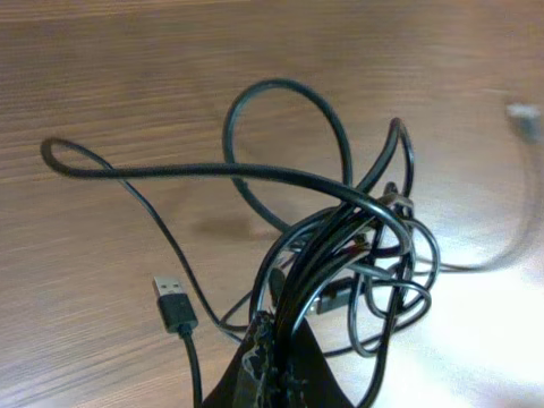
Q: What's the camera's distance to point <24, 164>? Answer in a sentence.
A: Relative to the camera, point <24, 164> sits at a depth of 263 mm.
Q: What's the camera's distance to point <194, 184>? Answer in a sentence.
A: Relative to the camera, point <194, 184> sits at a depth of 294 mm.
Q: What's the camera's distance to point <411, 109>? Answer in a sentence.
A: Relative to the camera, point <411, 109> sits at a depth of 333 mm.
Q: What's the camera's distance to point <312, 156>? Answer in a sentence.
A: Relative to the camera, point <312, 156> sits at a depth of 316 mm.
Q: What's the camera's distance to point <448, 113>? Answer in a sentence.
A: Relative to the camera, point <448, 113> sits at a depth of 344 mm.
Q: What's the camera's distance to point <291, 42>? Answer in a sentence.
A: Relative to the camera, point <291, 42> sits at a depth of 297 mm.
